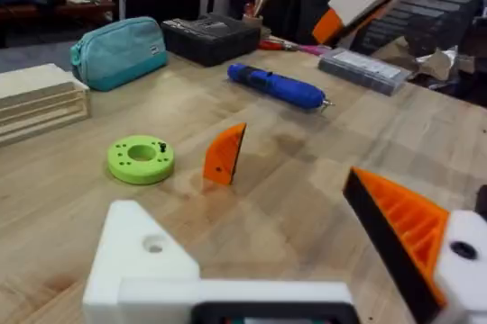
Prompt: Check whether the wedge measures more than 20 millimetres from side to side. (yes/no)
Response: Yes.

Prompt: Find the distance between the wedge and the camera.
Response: 410 millimetres.

